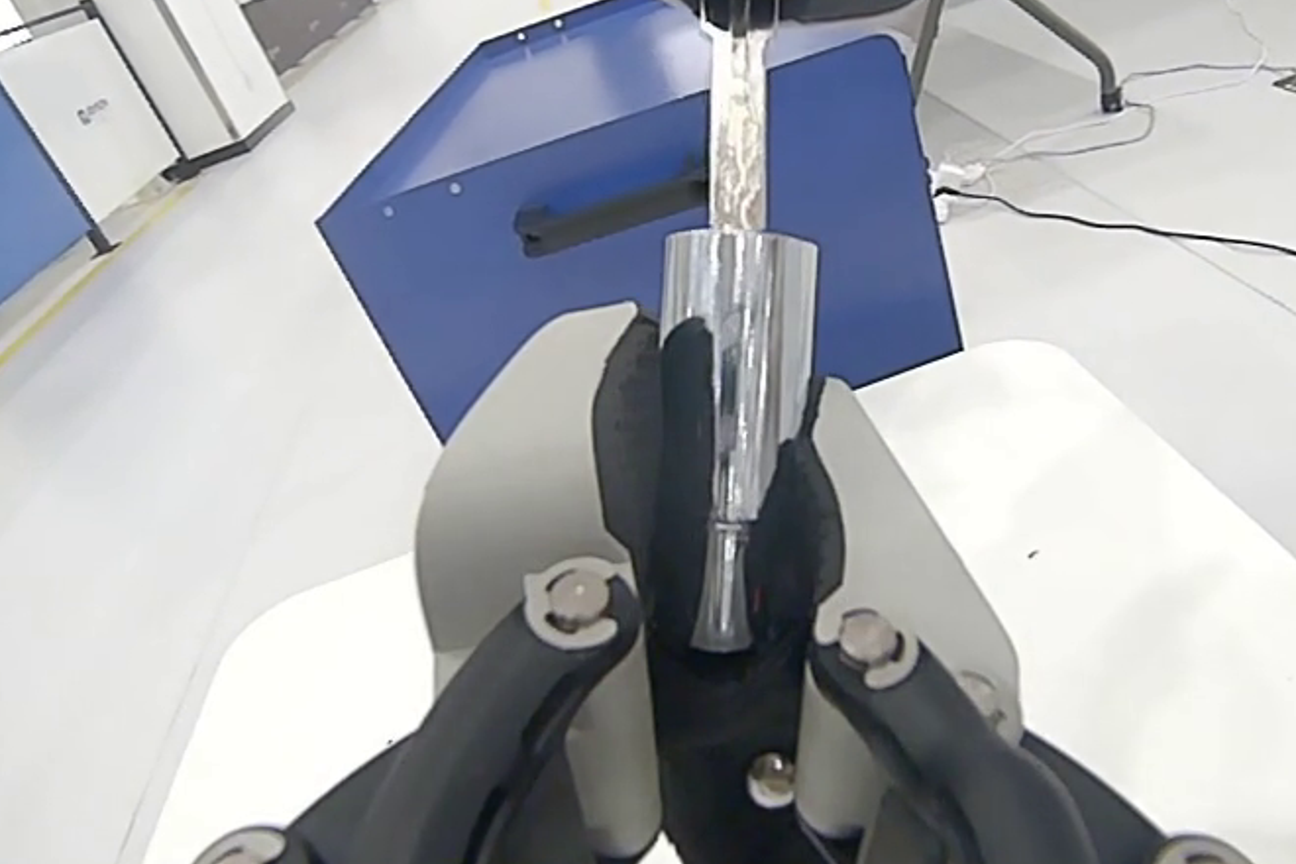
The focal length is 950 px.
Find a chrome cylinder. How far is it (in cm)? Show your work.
Position in the image: (747, 289)
Edge pixels: (722, 651), (743, 231)
Span in pixels = √((743 − 722)² + (651 − 231)²) = 421 px
Actual span ≈ 5.0 cm
Depth = focal length × actual span / span in pixels = 950 × 5.0 / 421 = 11.3 cm
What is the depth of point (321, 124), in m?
5.851
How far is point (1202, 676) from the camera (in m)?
0.392
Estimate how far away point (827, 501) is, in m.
0.105
